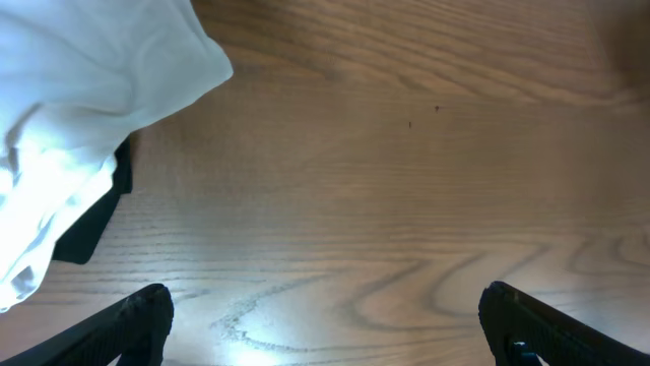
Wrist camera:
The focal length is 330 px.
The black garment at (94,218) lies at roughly 0.210 m from the camera.
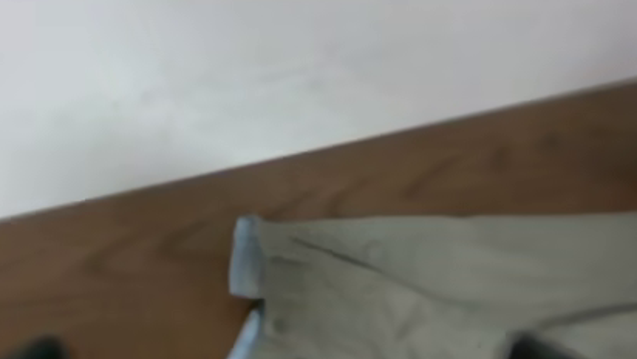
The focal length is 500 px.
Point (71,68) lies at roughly 0.497 m from the camera.
